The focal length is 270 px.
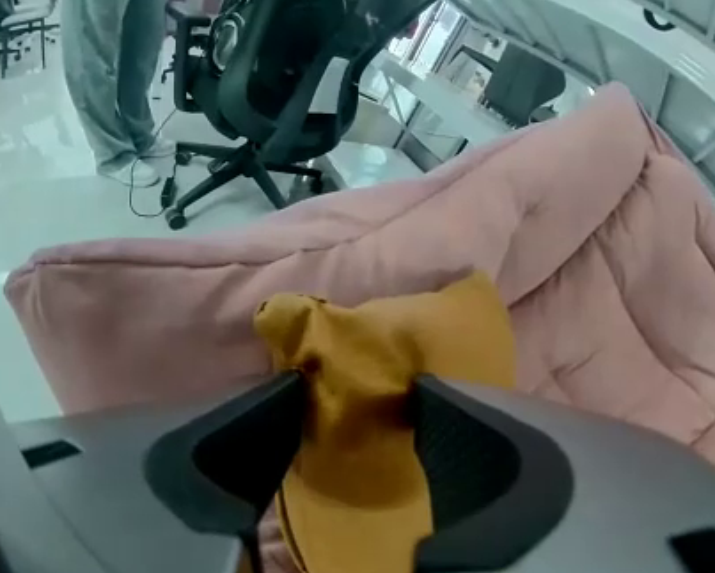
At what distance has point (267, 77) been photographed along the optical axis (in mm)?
485

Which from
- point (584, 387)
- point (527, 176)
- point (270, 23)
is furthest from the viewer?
point (270, 23)

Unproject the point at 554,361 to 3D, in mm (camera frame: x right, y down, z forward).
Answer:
(264, 108, 313)

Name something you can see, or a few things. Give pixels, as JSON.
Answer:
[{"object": "bunched orange fabric", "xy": [387, 368]}]

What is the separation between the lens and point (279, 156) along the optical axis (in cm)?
67.2

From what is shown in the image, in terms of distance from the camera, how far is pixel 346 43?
0.47m

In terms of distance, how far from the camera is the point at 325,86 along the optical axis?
1.760ft

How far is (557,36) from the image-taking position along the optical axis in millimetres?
513

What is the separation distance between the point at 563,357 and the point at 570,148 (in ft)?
0.88

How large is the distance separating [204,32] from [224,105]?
0.27 meters

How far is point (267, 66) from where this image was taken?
1.511ft

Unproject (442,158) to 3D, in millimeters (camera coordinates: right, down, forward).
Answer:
(504, -742, 1409)

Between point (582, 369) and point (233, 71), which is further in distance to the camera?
point (233, 71)

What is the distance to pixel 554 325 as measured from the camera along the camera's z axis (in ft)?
1.01

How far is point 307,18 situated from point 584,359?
79.0 cm

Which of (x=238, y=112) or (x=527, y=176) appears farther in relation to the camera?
(x=238, y=112)

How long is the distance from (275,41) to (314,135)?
0.884 feet

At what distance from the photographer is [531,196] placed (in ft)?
0.77
